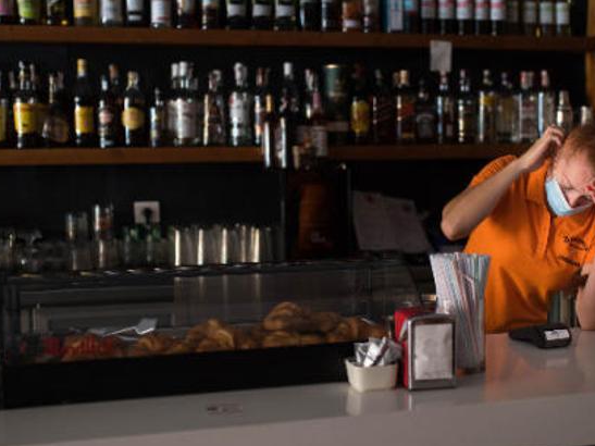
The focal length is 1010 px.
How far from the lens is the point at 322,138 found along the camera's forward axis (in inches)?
139

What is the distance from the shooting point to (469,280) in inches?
74.8

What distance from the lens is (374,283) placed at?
81.0 inches

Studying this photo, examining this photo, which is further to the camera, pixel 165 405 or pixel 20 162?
pixel 20 162

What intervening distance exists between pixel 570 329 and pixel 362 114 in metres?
1.71

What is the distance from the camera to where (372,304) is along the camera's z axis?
2053mm

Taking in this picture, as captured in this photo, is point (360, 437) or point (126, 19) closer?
point (360, 437)

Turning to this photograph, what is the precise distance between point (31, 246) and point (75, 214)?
0.63ft

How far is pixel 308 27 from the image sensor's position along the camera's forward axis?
12.4ft

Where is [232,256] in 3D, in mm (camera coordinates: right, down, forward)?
(-232, 118, 3636)

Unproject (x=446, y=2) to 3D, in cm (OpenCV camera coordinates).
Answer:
(58, -85, 389)

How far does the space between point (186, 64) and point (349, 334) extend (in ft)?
6.48

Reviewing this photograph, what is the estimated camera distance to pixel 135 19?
3560 millimetres

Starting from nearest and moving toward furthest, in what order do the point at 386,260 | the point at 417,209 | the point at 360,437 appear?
the point at 360,437
the point at 386,260
the point at 417,209

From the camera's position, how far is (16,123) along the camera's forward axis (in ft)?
11.4

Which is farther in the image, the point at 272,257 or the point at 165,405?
the point at 272,257

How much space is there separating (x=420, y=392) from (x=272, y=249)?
203cm

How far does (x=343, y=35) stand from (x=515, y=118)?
2.64 ft

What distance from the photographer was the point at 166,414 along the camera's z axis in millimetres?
1661

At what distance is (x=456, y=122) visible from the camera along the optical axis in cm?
393

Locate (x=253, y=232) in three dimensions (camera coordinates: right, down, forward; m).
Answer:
(-0.16, 0.03, 3.70)

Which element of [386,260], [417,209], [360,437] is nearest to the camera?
[360,437]

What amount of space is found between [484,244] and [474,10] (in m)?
1.69
